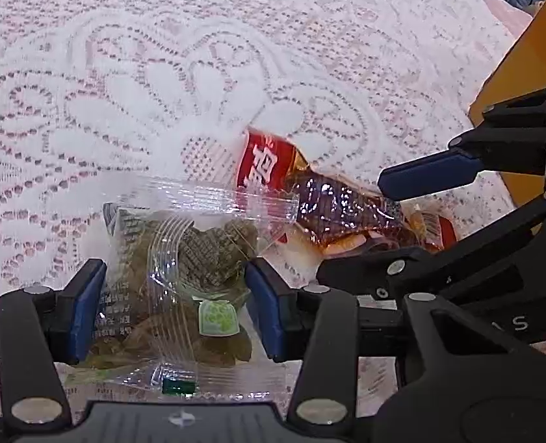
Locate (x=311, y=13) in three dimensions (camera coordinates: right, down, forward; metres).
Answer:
(0.033, -0.155, 0.345)

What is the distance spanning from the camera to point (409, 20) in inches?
15.96

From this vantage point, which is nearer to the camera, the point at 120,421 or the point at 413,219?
the point at 120,421

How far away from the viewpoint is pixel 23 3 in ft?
0.78

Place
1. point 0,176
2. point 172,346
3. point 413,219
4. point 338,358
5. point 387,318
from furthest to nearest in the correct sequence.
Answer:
point 413,219 > point 0,176 > point 172,346 > point 387,318 > point 338,358

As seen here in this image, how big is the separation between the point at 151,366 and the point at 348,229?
0.386 feet

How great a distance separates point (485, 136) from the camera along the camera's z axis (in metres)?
0.20

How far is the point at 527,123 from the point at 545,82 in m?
0.11

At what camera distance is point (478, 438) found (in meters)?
0.06

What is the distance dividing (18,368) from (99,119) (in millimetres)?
168

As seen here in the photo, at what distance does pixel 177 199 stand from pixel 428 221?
6.07 inches

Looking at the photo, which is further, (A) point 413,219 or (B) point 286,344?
(A) point 413,219

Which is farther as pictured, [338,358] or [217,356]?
[217,356]

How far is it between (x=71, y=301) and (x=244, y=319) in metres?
0.05

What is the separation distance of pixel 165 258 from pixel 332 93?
0.19m

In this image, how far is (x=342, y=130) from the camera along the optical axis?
276 millimetres

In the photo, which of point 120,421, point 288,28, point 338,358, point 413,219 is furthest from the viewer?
point 288,28

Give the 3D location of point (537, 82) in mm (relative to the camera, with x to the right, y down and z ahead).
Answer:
(181, -84, 280)

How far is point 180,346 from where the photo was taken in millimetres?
135

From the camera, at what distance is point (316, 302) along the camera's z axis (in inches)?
4.29

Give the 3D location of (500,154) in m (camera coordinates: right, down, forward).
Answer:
(0.102, -0.026, 0.198)

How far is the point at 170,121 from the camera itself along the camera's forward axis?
0.23m

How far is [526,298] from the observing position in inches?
4.78
